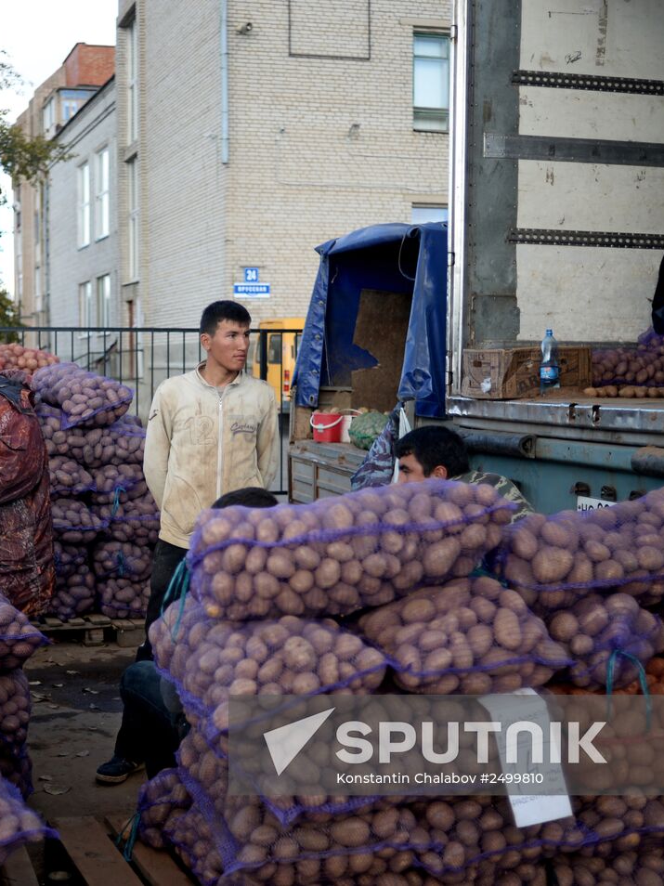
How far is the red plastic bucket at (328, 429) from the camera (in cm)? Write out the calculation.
Opposite edges: (310, 420), (345, 420)
Real size ≈ 25.7 cm
Size in the image = 345 - 310 = 35 px
Focal length ≈ 1120 px
Distance = focal length · real size / size in the image = 1120 · 25.7 / 35 = 822.4 cm
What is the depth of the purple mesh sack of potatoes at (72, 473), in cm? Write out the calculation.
Opposite edges: (49, 479), (94, 479)
Real size ≈ 30.0 cm
Size in the image = 94 - 49 = 45 px
Distance = focal length · real size / size in the image = 1120 · 30.0 / 45 = 746.7 cm
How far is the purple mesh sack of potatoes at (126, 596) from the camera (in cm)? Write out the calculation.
Opposite edges: (97, 598), (148, 598)
Real size ≈ 34.7 cm
Size in the image = 148 - 97 = 51 px
Distance = focal length · real size / size in the image = 1120 · 34.7 / 51 = 762.0 cm
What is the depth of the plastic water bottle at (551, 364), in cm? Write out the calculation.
Opposite edges: (550, 328), (550, 390)
Real size ≈ 33.0 cm
Size in the image = 390 - 328 = 62 px
Distance = focal length · real size / size in the image = 1120 · 33.0 / 62 = 596.1 cm
